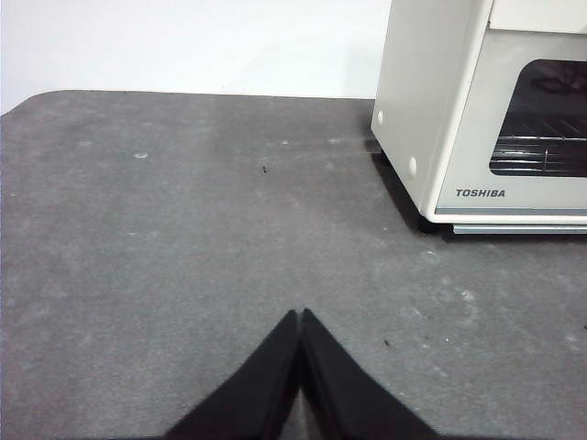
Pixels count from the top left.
[INFO] the spot at pixel column 117, row 27 z-depth (centimetres): 63.1
[INFO] the spot at pixel column 117, row 27 → the spot at pixel column 410, row 246 length (centimetres): 55.4
[INFO] sensor-to-spot at pixel column 522, row 96 distance (centimetres): 29.4
[INFO] depth at the spot at pixel column 98, row 422 (centimetres): 21.7
[INFO] range to the spot at pixel column 538, row 24 (centimetres): 26.5
[INFO] more remote of the spot at pixel column 410, row 246 and the spot at pixel column 21, row 114: spot at pixel column 21, row 114
[INFO] the spot at pixel column 80, row 16 depth estimate (centimetres): 61.7
